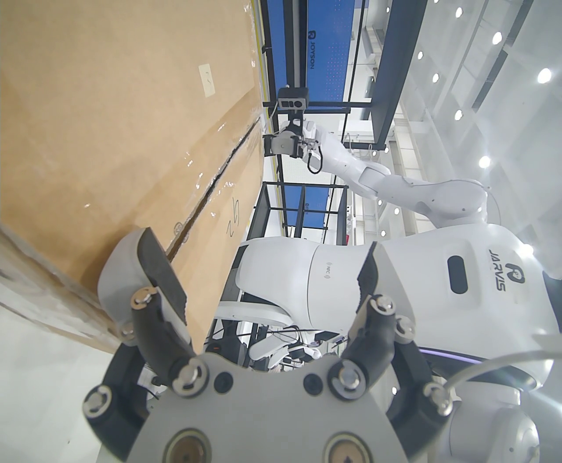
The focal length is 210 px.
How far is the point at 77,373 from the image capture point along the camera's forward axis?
0.762 feet

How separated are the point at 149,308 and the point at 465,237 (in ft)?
1.615

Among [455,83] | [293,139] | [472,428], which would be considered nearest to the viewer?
[472,428]

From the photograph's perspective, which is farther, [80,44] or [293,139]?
[293,139]

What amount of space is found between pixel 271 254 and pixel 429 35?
5949mm

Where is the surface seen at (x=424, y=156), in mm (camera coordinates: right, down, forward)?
(2895, -1473, 3778)

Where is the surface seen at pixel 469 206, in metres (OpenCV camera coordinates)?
(0.432, -0.062, 0.430)

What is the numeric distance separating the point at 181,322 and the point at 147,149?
0.093 meters

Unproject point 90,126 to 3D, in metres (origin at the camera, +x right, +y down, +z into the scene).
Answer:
(-0.073, -0.045, 0.082)

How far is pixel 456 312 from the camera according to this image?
12.33 inches

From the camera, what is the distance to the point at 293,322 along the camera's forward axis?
0.501 m

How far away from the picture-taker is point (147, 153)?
113 millimetres

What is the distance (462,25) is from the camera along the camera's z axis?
2.991 metres

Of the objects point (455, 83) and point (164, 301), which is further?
point (455, 83)

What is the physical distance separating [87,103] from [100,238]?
56 millimetres

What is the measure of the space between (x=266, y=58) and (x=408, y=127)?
3.591 metres

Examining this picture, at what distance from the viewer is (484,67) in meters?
2.871

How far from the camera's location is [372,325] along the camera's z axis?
7.2cm

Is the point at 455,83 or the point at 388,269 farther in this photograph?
the point at 455,83

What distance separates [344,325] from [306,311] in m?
0.085

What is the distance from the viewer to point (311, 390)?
0.178ft

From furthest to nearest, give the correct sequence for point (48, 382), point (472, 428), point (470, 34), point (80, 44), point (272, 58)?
point (470, 34), point (272, 58), point (472, 428), point (48, 382), point (80, 44)

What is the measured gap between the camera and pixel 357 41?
87.72 inches
